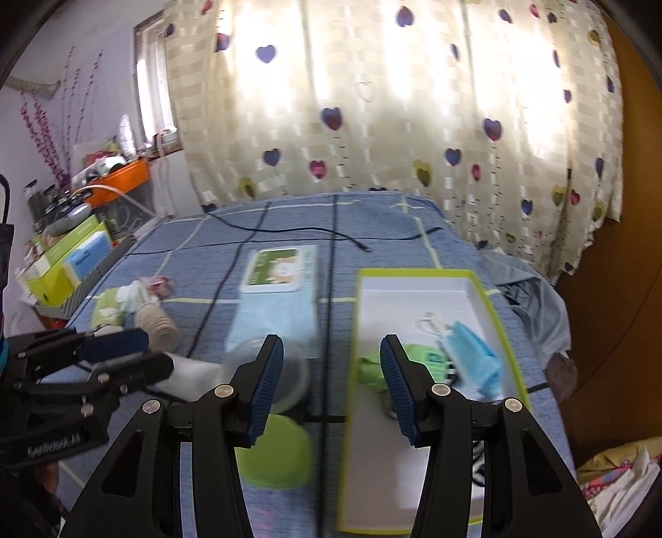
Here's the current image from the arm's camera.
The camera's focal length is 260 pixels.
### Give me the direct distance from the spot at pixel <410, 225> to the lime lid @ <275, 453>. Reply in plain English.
The distance from the spot at pixel <410, 225> to the lime lid @ <275, 453> is 41.9 cm.

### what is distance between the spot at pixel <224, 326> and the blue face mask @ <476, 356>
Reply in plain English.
The distance of the spot at pixel <224, 326> from the blue face mask @ <476, 356> is about 27.8 cm.

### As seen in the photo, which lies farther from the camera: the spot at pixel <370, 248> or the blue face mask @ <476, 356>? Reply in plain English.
Of the spot at pixel <370, 248> and the blue face mask @ <476, 356>, the more distant from the viewpoint is the spot at pixel <370, 248>.

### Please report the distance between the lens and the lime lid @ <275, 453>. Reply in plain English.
The lime lid @ <275, 453> is at a depth of 12.7 cm.

